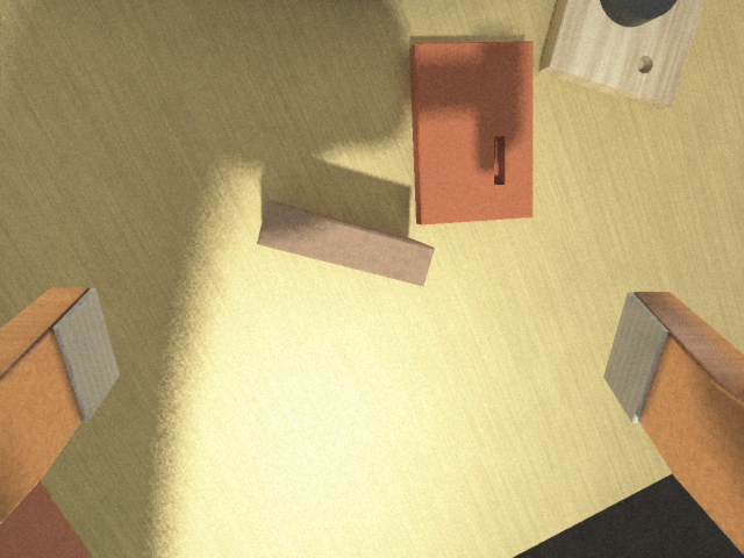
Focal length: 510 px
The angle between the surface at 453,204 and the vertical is 90 degrees.
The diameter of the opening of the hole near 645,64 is 7 millimetres.
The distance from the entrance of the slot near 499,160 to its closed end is 7 millimetres.
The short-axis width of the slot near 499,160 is 5 millimetres.
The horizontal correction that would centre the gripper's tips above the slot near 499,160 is 78 millimetres.
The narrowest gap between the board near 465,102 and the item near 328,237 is 6 millimetres.
